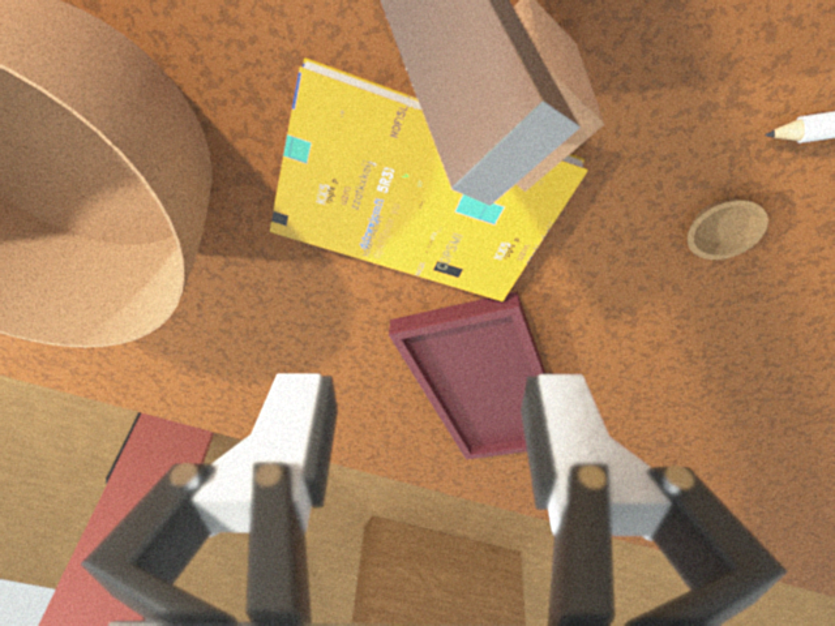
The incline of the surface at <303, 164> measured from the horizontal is 0 degrees.
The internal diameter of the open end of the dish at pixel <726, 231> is 47mm.
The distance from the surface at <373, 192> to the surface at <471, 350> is 203mm.
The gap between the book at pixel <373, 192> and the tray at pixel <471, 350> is 5mm.
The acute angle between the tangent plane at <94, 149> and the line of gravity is 90 degrees.
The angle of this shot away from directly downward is 46 degrees.
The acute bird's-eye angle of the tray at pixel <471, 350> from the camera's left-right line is 69 degrees.
